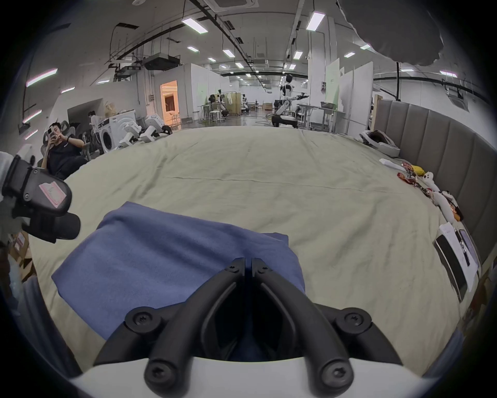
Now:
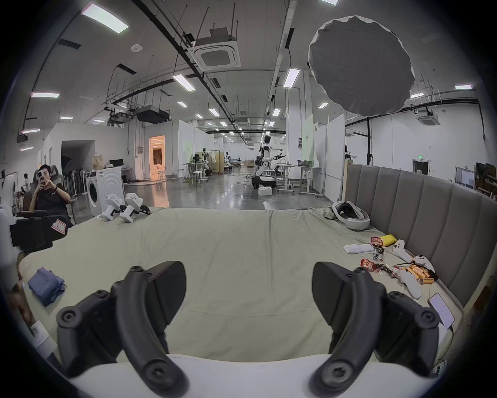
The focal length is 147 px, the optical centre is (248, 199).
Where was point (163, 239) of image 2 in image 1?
[191, 142]
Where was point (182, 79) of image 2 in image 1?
[193, 22]
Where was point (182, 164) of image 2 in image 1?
[197, 107]
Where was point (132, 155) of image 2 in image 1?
[143, 103]
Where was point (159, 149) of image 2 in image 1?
[171, 96]
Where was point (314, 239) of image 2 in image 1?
[349, 149]
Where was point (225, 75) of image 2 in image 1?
[239, 17]
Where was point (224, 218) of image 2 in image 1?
[254, 129]
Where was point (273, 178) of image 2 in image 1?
[294, 118]
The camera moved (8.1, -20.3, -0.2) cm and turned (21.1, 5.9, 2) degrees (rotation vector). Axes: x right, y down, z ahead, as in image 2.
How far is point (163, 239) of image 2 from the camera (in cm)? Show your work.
In image 1: (191, 142)
Lens distortion: too large to triangulate
Depth ≈ 58.7 cm
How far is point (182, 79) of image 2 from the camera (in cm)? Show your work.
In image 1: (193, 22)
Lens distortion: too large to triangulate
Depth ≈ 314.8 cm
